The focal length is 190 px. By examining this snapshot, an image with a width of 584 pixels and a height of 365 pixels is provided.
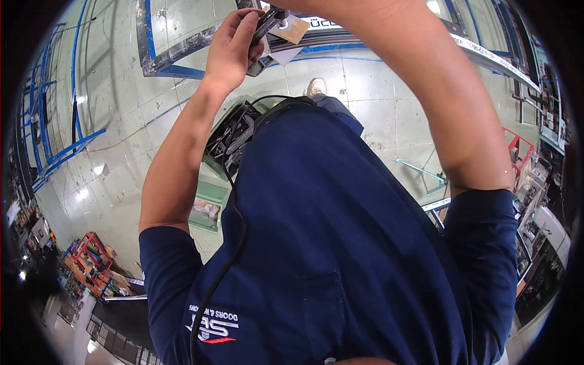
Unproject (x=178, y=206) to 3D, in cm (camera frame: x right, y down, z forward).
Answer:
(-17.2, 3.1, 24.8)

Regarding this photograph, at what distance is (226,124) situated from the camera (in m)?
1.091

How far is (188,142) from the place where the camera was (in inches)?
8.97

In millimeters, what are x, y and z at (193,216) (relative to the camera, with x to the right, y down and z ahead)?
(-844, 261, 1453)

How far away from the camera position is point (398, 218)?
5.81 inches

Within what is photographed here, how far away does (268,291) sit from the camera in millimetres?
133

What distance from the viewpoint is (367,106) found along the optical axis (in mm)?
1242

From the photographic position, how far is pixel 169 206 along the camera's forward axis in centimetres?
23.1

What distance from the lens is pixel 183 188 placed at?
0.248 meters

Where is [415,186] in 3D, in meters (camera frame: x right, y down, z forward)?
(1.250, -0.001, 1.574)

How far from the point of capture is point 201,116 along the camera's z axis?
224mm

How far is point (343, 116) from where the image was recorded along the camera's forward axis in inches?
19.05
